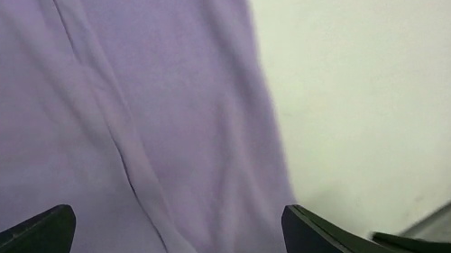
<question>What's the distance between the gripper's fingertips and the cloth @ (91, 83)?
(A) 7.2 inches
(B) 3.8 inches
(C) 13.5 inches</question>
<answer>(B)</answer>
